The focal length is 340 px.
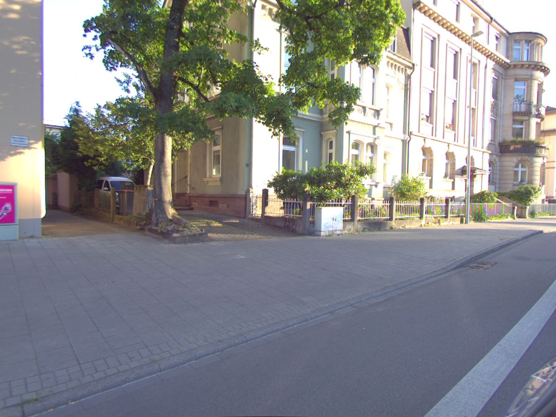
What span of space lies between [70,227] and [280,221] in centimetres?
720

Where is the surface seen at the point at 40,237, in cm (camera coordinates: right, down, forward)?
(-605, 71, 857)

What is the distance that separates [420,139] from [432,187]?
3489mm

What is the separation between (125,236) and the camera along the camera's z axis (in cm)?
925

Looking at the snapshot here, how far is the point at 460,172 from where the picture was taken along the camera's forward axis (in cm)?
2741

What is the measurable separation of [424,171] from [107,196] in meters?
20.0

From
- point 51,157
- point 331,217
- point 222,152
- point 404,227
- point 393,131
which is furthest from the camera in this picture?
point 51,157

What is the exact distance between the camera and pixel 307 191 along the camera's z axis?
11.7m

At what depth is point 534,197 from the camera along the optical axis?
2742 cm

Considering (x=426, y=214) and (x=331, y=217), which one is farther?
(x=426, y=214)

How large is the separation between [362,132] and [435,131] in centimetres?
1036

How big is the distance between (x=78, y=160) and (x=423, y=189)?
802 inches

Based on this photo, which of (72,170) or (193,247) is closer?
(193,247)

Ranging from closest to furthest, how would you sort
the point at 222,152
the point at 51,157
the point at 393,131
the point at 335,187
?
the point at 335,187 → the point at 222,152 → the point at 393,131 → the point at 51,157

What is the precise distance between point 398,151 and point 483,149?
13.0 m

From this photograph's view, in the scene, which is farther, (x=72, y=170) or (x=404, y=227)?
(x=72, y=170)

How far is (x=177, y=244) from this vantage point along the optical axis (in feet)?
28.1

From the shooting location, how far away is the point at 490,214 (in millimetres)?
21858

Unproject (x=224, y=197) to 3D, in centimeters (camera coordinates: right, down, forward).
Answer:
(-246, -49, 1579)

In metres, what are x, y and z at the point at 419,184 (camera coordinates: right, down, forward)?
(8.75, -1.44, 21.76)

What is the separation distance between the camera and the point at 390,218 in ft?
49.9

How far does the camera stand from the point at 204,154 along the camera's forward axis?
1732 cm

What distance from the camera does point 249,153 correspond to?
1445 cm
